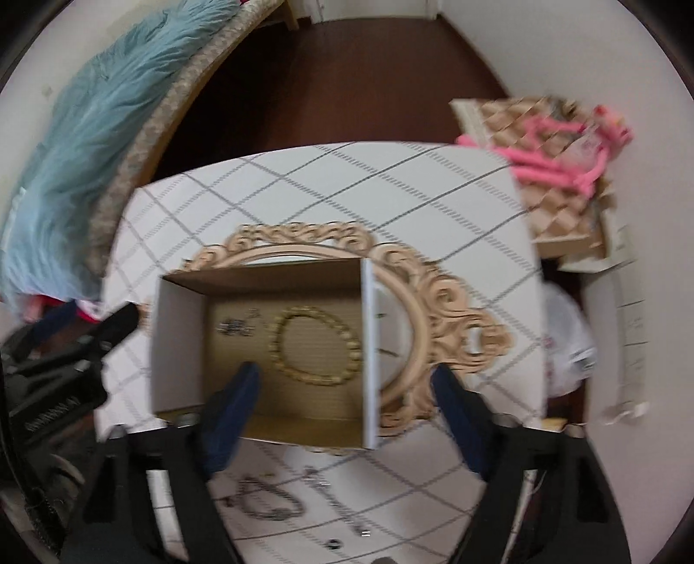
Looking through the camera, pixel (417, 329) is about 22 cm away.
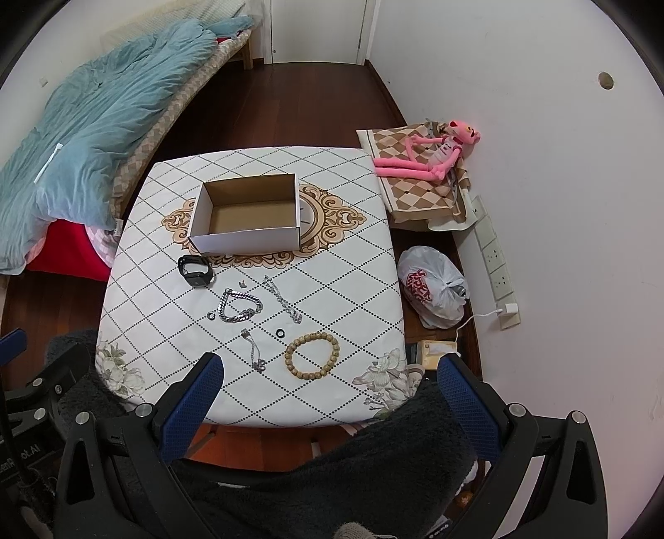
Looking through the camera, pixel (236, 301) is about 40 cm away.
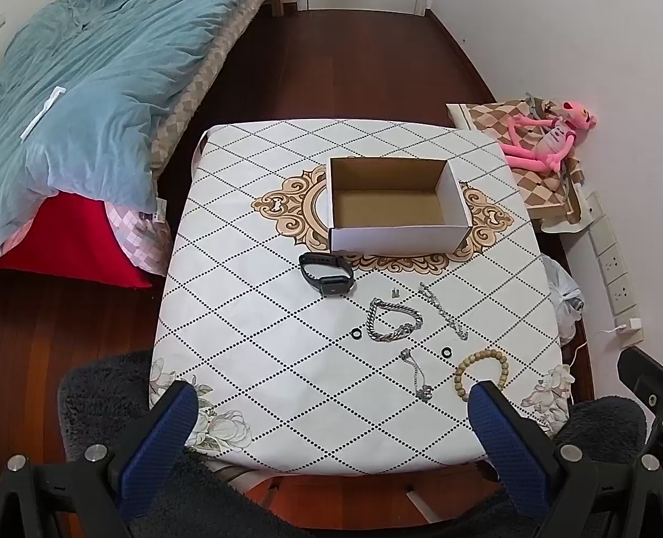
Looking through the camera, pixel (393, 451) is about 34 cm away.
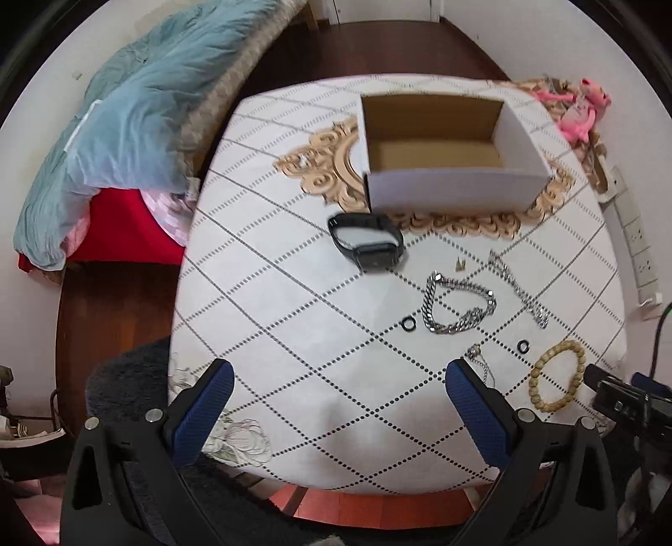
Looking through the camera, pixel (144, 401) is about 20 cm away.
